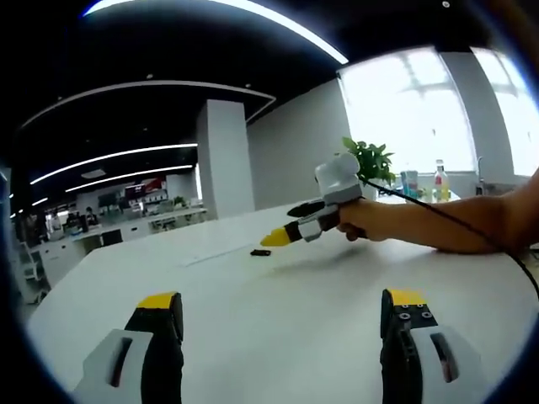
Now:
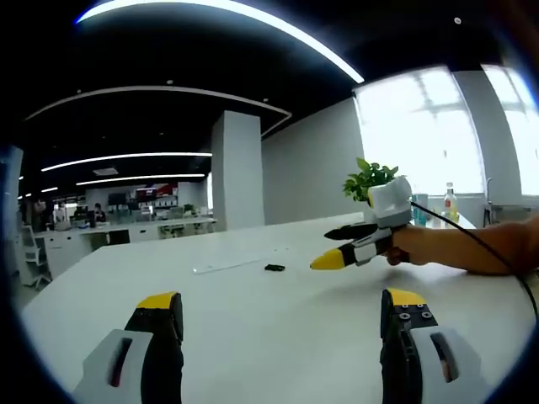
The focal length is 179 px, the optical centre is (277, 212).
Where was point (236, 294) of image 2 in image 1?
[224, 282]
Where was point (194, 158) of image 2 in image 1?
[181, 150]
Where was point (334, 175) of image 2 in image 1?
[321, 156]
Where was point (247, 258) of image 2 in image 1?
[235, 245]
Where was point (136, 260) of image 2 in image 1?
[129, 258]
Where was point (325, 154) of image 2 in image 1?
[311, 136]
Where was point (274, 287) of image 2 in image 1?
[262, 272]
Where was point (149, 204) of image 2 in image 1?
[139, 201]
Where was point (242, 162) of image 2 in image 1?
[229, 149]
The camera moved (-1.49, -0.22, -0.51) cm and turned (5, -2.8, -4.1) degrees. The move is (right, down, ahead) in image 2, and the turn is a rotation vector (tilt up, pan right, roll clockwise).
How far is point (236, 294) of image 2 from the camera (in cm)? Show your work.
Same point in image 1: (224, 282)
Lens distortion: too large to triangulate
Estimated depth ≈ 26.2 cm
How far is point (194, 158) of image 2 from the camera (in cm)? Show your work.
Same point in image 1: (181, 150)
Lens distortion: too large to triangulate
Estimated depth ≈ 483.4 cm
